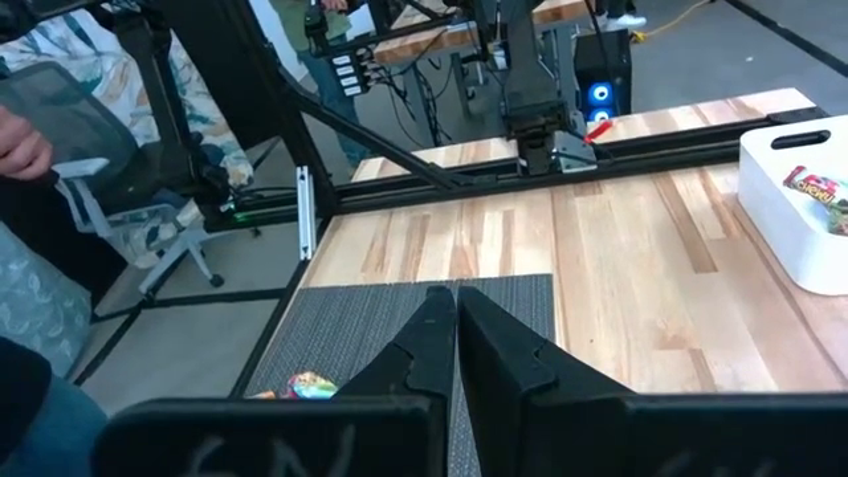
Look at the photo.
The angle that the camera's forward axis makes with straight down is 52°.
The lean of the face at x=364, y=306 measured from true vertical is 89°.
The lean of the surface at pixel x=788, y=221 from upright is 5°.
